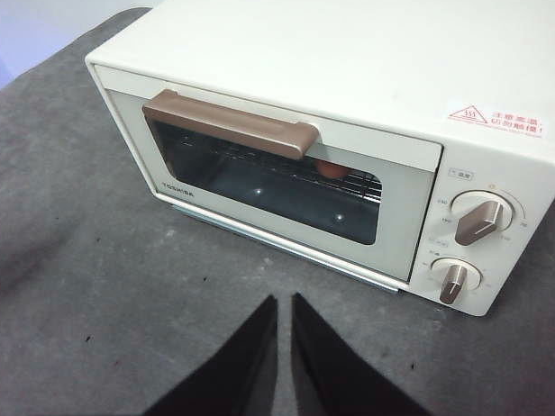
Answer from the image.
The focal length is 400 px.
Order point [255, 318] and the oven at [348, 76] by distance to the camera: which is closest? Answer: Point [255, 318].
If I'm looking through this camera, how far away is point [204, 120]? Answer: Approx. 290 millimetres.
Give a pixel on a beige handle, and its distance along the optical axis in millimetres. Answer: [230, 124], 282 millimetres
Along the viewing direction, how far away is point [426, 370]? Answer: Approx. 343 millimetres.
